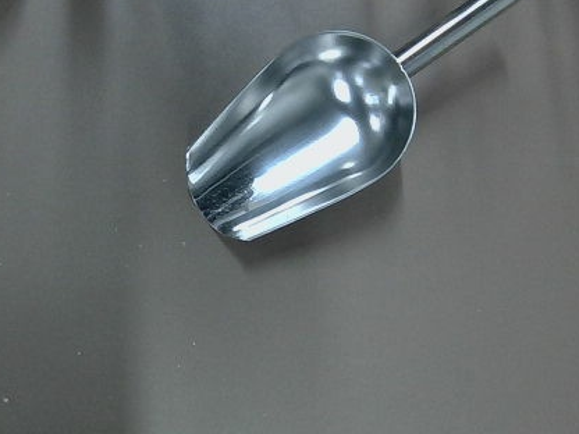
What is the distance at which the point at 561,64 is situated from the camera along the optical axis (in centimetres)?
44.3

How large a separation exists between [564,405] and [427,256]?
12.3cm

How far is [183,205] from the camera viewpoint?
1.328 feet

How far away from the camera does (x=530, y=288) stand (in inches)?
16.35

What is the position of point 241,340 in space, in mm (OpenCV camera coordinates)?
(-30, 76, 394)

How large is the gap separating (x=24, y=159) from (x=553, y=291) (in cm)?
34.5

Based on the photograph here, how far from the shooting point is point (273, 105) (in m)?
0.392

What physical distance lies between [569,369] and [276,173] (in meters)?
0.220

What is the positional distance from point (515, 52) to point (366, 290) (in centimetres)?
19.0

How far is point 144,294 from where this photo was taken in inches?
15.48

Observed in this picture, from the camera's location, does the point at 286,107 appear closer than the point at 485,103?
Yes

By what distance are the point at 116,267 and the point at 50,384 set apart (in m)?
0.080

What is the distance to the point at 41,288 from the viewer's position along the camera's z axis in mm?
388

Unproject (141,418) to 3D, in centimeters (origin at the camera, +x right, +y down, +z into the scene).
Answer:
(-8.9, 12.1, 38.1)

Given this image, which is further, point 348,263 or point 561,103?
point 561,103

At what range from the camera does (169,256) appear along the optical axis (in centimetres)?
39.8

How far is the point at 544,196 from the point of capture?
1.398 ft

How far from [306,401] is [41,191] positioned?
211 millimetres

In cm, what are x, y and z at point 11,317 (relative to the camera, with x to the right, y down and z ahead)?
(-17.0, 6.2, 38.4)

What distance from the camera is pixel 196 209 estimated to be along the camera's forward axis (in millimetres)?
405

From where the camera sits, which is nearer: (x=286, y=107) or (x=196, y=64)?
(x=286, y=107)
